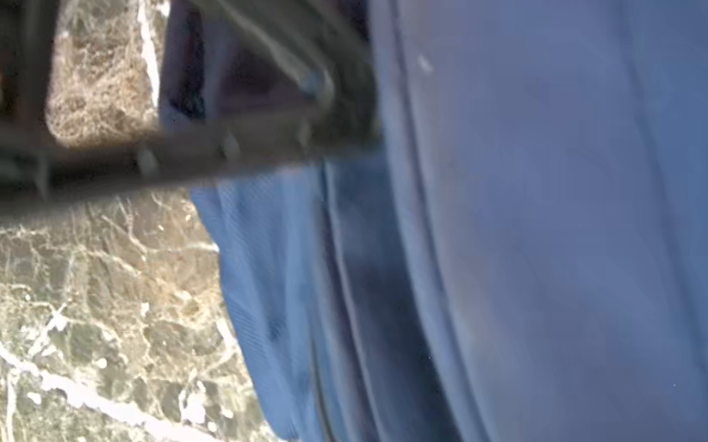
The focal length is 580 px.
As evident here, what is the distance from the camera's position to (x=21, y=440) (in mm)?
248

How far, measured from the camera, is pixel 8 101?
76 millimetres

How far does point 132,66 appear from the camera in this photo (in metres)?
0.274

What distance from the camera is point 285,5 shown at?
9.5cm

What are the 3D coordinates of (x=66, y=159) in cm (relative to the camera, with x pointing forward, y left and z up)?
(8.0, 4.0, 0.8)

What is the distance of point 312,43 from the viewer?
0.310ft

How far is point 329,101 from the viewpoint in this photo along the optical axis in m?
0.095

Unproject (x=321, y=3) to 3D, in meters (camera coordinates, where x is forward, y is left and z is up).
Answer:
(0.094, 0.005, 0.030)

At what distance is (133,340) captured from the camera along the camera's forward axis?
0.765ft

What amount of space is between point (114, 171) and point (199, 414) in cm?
14.7

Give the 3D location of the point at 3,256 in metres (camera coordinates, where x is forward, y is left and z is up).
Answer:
(0.286, 0.178, -0.018)

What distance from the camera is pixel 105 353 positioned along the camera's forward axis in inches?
9.37

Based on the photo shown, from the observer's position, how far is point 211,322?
0.715 ft
